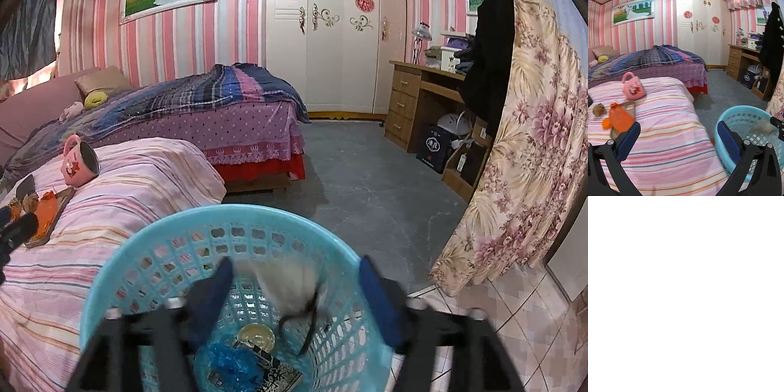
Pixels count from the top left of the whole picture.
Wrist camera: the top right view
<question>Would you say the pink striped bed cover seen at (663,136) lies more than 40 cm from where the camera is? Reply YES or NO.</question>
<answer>NO</answer>
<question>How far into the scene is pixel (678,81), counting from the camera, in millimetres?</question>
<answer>473 mm</answer>
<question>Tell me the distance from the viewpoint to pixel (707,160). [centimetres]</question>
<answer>15.0 cm</answer>
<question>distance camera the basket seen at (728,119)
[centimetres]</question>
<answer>27.2 cm</answer>
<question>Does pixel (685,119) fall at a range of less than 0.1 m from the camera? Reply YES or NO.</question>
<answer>NO</answer>
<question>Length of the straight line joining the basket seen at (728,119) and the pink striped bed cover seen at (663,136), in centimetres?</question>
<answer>19.7 cm</answer>
